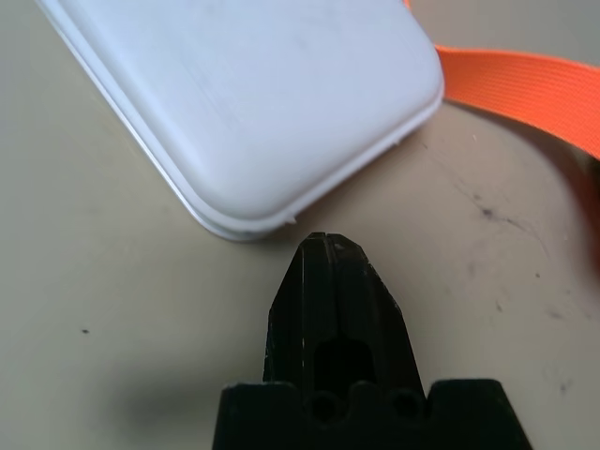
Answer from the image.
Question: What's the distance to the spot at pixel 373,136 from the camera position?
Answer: 11.1 cm or so.

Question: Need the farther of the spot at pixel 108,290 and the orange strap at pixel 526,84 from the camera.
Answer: Looks like the orange strap at pixel 526,84.

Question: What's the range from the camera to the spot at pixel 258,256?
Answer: Maybe 11.8 cm.

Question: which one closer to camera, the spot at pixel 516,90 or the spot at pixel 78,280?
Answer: Looks like the spot at pixel 78,280.

